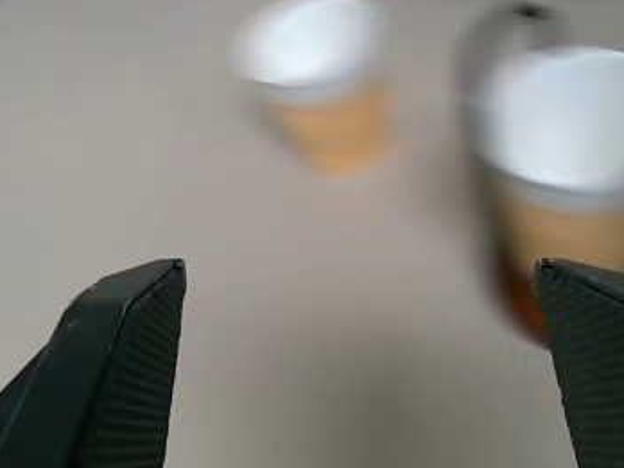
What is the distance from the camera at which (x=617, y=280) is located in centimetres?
8.9

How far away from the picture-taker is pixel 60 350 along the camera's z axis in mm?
71

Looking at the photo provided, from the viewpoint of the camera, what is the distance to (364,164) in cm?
40.6

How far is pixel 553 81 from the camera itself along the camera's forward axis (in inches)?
10.51

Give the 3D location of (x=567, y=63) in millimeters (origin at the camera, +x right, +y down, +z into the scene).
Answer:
(96, -64, 269)

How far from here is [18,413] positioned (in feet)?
0.21

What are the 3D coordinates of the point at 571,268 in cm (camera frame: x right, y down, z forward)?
(3.5, 0.5, 9.8)

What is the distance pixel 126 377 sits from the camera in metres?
0.07

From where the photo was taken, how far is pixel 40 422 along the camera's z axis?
0.207 feet

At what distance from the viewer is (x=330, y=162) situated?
40.7 cm

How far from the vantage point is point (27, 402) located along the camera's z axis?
65 mm

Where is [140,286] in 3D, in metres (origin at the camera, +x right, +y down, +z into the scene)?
(-0.021, 0.006, 0.085)
